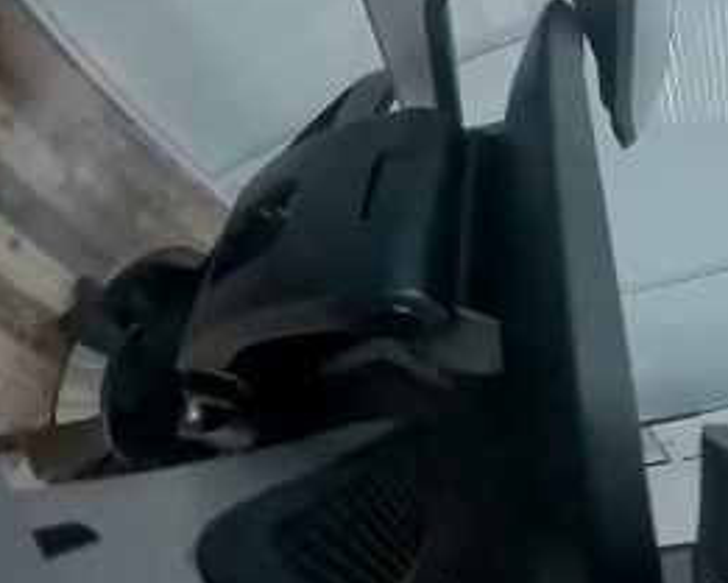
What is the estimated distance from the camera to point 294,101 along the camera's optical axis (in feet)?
3.388

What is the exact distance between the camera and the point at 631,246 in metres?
1.186

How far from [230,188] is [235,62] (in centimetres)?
47.0

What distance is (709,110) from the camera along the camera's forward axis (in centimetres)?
68.9

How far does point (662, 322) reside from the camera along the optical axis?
61.83 inches

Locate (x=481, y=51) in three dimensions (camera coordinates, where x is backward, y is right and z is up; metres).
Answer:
(-0.766, 0.208, 0.492)

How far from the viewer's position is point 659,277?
129.4cm

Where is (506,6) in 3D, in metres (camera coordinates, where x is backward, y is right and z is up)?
(-0.668, 0.229, 0.543)

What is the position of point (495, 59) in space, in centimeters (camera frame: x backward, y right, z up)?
(-76.9, 24.0, 47.9)

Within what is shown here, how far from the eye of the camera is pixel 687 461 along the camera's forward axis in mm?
2782

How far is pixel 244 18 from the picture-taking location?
0.871m

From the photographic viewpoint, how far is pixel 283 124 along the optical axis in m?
1.105

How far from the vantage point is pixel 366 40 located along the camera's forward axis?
32.73 inches
